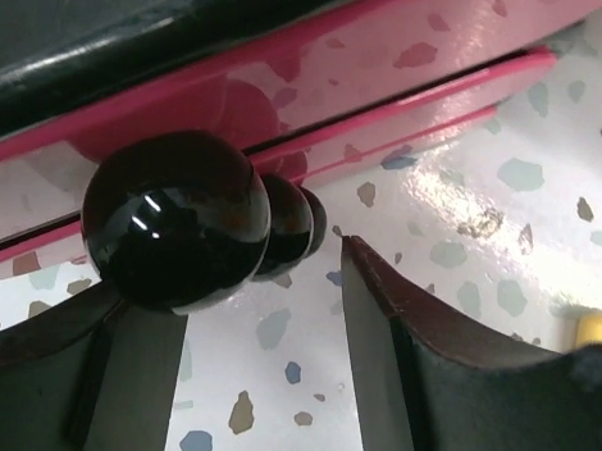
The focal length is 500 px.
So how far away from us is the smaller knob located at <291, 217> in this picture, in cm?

13.4 cm

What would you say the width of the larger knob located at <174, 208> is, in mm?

29 mm

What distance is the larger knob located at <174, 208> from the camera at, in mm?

72 mm

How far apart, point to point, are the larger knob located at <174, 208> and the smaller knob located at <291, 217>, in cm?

6.5 cm

